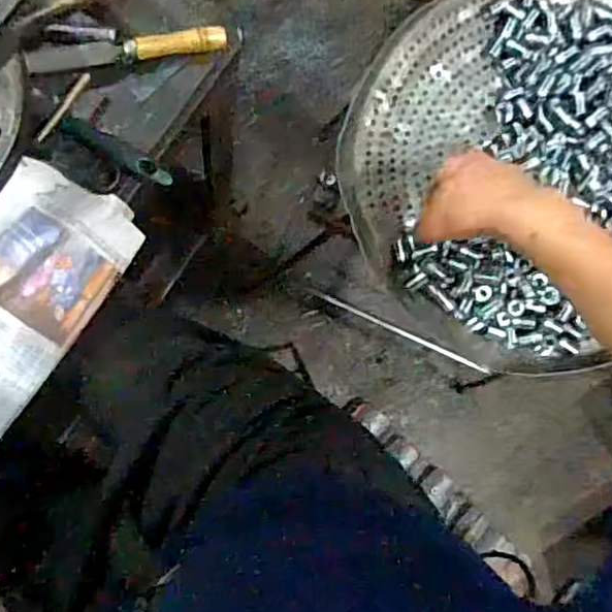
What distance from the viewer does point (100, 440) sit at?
556mm

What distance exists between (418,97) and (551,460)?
33.31 inches

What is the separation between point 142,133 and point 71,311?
16.5 cm

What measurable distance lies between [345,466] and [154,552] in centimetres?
17.5

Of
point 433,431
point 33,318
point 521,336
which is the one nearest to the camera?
point 33,318

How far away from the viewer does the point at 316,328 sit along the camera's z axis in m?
1.234

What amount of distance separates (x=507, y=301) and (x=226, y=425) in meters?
0.281

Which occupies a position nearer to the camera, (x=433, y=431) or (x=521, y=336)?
(x=521, y=336)

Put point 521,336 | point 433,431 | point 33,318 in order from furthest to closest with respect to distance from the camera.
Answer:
point 433,431
point 521,336
point 33,318

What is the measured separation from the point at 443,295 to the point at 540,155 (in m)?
0.166

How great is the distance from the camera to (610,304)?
411 millimetres

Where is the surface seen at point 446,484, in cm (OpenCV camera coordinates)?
(14.1, 18.8, 67.1)

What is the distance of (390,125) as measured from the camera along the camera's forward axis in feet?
2.118

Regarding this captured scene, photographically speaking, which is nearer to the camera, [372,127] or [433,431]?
[372,127]

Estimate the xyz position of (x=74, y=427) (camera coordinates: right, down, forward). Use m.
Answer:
(-0.212, 0.113, 0.564)

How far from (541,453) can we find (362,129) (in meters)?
0.852

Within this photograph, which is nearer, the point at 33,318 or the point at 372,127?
the point at 33,318

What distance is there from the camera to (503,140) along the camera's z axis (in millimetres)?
654

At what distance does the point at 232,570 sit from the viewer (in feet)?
1.649

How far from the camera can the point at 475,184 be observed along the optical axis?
514 millimetres

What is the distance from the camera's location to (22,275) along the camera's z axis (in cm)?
50.4

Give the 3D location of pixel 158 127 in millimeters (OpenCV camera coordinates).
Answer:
(-131, -151, 562)

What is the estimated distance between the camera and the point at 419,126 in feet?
2.147
